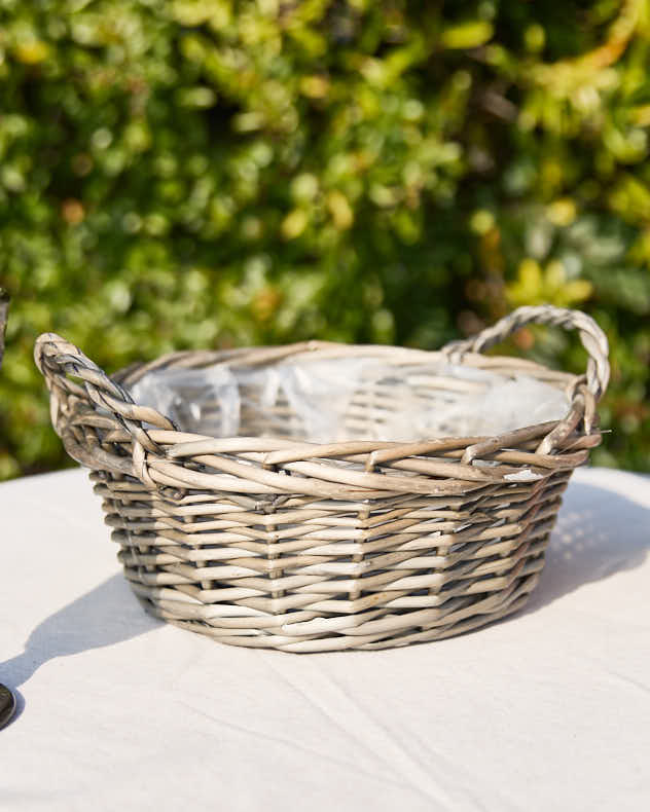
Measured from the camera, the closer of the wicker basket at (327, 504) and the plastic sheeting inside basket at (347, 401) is the wicker basket.
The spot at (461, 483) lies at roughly 67 cm from the camera.
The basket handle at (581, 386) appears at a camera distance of 77 cm.
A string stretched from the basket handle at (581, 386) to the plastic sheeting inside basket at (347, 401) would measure 25 cm.
